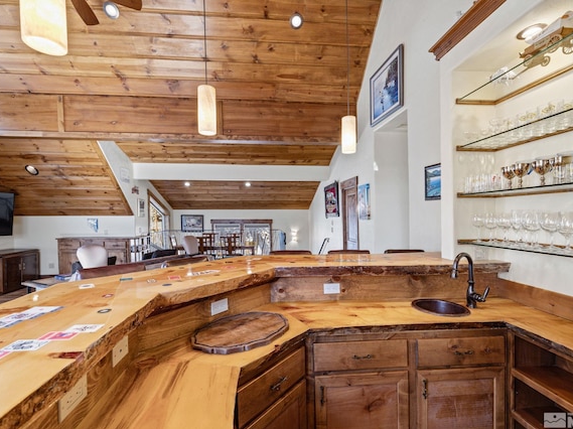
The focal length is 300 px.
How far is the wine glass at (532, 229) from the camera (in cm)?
177.5
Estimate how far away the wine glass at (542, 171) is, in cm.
163.9
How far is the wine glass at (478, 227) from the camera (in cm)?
213.9
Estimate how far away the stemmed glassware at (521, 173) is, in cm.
175.2
